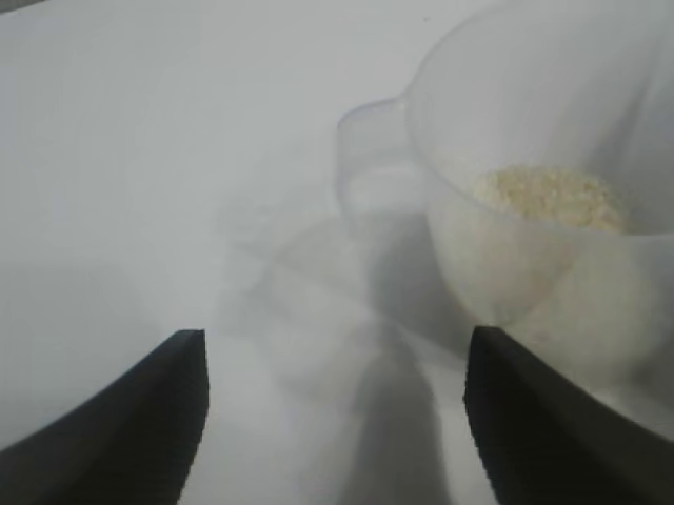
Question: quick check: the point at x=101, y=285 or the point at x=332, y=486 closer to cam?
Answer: The point at x=332, y=486

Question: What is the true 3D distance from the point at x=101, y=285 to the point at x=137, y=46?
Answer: Approximately 0.164m

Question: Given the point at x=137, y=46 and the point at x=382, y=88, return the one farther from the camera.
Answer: The point at x=137, y=46

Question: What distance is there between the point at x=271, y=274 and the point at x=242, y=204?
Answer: Approximately 0.039m

